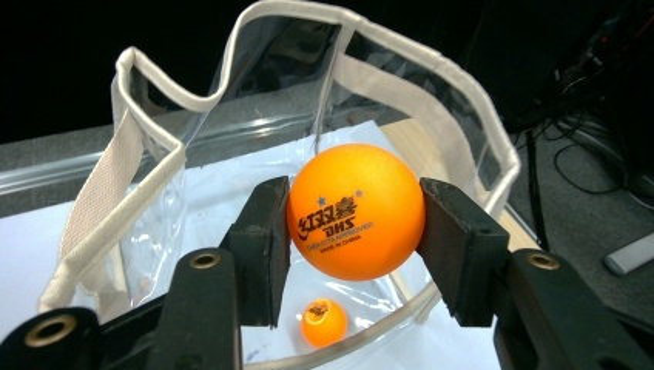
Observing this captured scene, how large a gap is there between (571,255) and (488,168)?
1243mm

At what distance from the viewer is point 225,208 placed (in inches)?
14.66

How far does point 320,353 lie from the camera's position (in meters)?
0.10

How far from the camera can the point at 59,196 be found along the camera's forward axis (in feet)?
3.56

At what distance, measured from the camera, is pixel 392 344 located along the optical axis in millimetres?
305

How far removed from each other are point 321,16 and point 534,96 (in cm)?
144.8

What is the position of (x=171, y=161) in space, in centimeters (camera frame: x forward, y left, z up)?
(16.2, 7.5, 1.1)

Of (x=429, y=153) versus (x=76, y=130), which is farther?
(x=76, y=130)

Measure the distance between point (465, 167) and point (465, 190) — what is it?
1.7cm

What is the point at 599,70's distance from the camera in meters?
1.44

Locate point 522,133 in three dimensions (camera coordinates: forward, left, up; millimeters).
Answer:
(1499, -880, 230)

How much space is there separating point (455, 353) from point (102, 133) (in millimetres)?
1383

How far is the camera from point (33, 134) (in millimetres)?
1138

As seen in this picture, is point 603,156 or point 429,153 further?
point 603,156

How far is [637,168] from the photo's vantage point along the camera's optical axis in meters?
1.36

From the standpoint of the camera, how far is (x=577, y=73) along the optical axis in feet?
4.86
